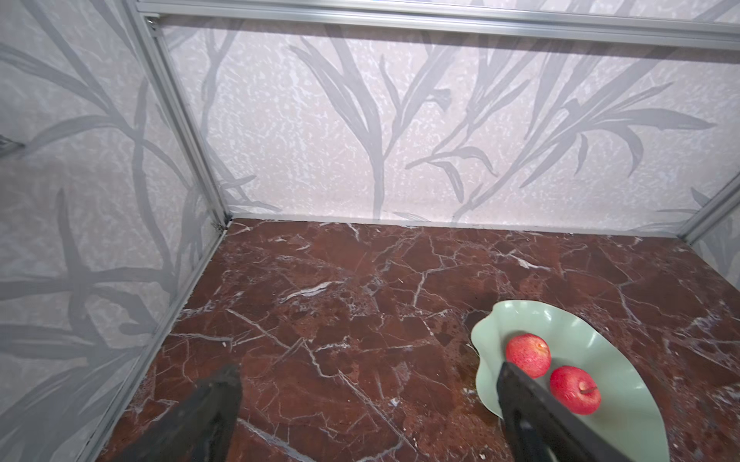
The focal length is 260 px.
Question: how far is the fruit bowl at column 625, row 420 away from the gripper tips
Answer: 0.444 meters

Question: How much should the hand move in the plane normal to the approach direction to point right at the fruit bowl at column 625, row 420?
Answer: 0.332 meters right / 0.266 meters down

